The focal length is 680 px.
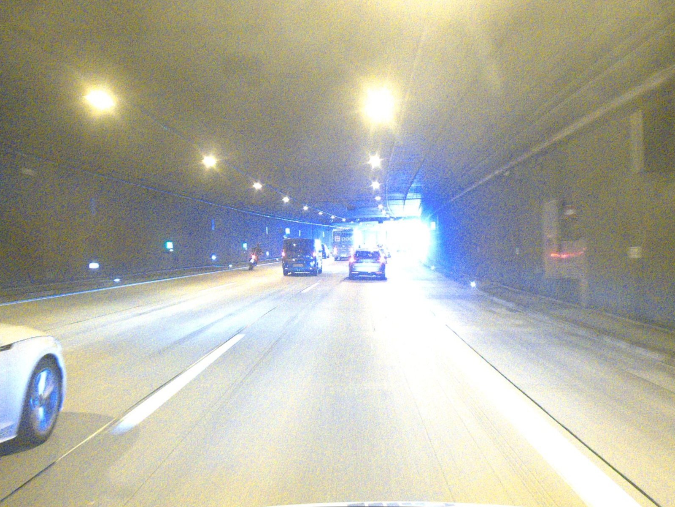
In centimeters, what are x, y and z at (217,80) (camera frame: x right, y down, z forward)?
(-266, -364, 1519)

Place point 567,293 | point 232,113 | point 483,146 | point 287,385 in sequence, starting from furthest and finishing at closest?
1. point 483,146
2. point 232,113
3. point 567,293
4. point 287,385

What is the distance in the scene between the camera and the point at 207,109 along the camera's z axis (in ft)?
59.4

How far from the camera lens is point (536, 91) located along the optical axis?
16193 mm

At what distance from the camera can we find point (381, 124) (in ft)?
68.8

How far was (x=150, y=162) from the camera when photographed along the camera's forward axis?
93.6ft

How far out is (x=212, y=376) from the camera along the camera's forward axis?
827cm

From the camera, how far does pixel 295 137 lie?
75.5 ft

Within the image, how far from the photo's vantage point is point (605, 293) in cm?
1451

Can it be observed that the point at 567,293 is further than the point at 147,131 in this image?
No

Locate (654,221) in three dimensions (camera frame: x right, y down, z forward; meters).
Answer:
(5.65, -0.55, 11.94)

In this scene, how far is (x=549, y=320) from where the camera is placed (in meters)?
14.8

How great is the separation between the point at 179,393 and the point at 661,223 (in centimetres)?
871

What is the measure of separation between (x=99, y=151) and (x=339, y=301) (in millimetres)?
11002

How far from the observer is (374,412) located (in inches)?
255

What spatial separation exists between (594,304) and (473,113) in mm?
6922

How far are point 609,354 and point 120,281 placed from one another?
2182 centimetres

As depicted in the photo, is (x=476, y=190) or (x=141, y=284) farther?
(x=476, y=190)

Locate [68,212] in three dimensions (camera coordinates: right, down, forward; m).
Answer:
(-9.91, -1.44, 25.52)

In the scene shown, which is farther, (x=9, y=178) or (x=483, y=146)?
(x=483, y=146)

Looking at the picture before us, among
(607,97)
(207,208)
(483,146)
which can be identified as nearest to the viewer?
(607,97)

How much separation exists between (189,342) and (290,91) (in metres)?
7.40

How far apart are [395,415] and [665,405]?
273 cm
